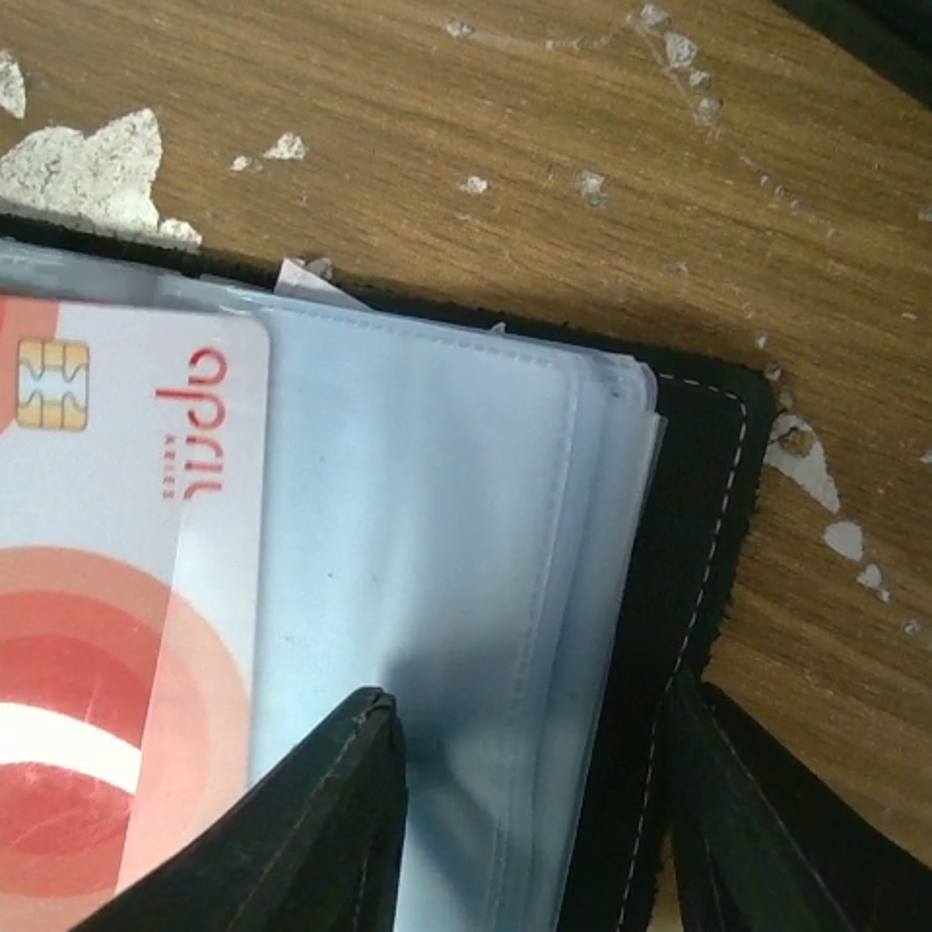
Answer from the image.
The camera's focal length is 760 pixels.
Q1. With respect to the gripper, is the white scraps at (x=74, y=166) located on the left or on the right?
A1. Left.

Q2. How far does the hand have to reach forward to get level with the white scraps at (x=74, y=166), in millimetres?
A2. 48 millimetres.

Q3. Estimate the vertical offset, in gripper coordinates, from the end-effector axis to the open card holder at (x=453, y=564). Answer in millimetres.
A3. Up: 21 millimetres.

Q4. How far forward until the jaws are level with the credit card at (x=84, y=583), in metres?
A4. 0.010 metres.

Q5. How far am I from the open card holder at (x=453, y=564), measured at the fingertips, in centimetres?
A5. 2.4 centimetres.

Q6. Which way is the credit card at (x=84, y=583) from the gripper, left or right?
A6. Left.

